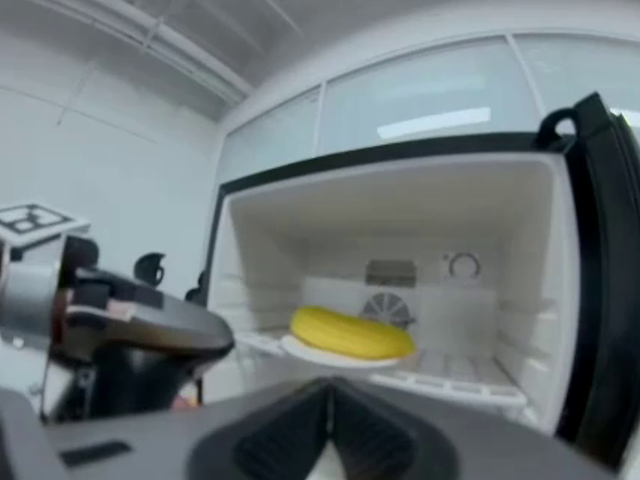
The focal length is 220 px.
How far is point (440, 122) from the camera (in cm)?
80.5
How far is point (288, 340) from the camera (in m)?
0.263
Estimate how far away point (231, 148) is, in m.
1.647
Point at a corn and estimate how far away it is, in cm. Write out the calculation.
Pixel: (318, 327)
Edges: (291, 320), (411, 352)
Size in pixels = sqrt((411 - 291)**2 + (352 - 320)**2) = 124 px
True size ~ 14.8 cm
Distance = focal length * true size / size in pixels = 220 * 14.8 / 124 = 26.3 cm
